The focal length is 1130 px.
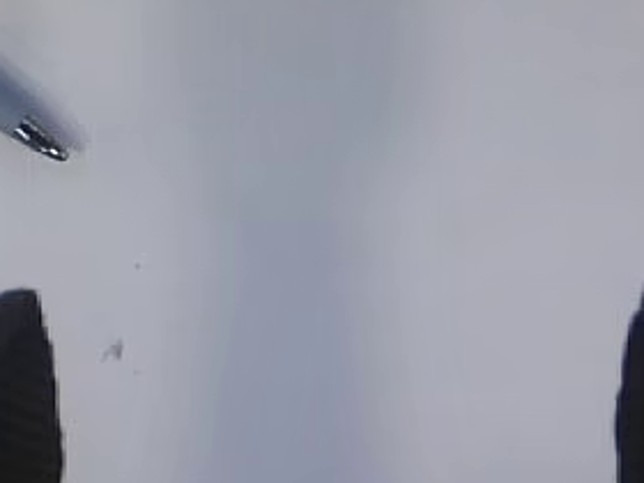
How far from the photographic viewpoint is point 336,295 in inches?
13.36

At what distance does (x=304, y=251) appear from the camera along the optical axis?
0.338m

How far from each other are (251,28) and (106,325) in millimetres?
101

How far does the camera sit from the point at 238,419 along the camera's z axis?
353mm

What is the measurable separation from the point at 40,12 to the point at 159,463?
142mm

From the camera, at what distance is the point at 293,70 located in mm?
326

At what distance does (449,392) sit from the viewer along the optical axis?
34.1 centimetres

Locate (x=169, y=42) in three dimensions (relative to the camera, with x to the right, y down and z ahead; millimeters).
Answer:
(-45, -59, 330)

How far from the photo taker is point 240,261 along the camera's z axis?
341mm

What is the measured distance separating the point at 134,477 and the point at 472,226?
0.130m

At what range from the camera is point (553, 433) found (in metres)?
0.339

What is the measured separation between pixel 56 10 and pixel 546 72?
0.146m

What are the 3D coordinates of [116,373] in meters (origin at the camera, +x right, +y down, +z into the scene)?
(-0.063, 0.040, 0.355)

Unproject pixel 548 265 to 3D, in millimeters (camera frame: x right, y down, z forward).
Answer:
(65, 7, 328)

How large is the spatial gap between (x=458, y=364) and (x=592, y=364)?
0.125 ft

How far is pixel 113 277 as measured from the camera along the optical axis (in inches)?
13.72

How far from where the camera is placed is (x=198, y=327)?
0.348m
